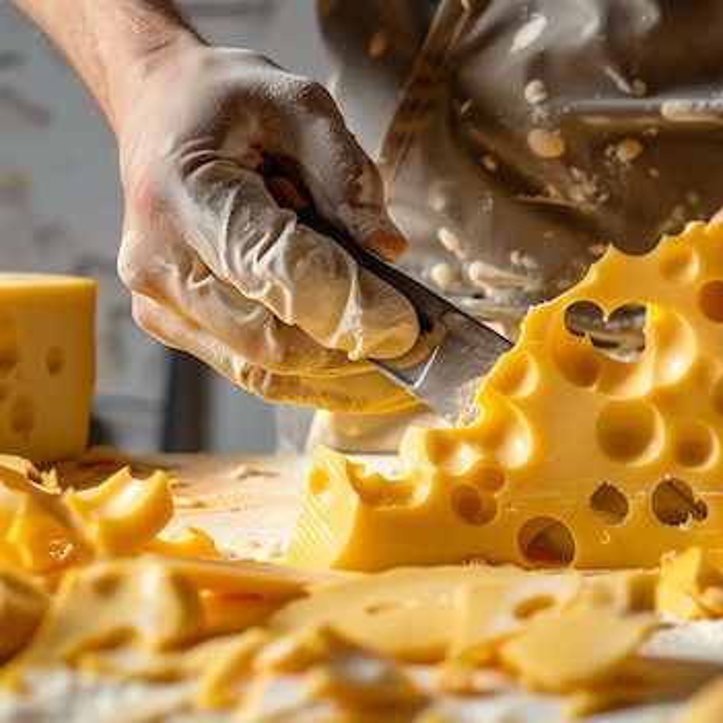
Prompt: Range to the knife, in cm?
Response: About 76.0cm.

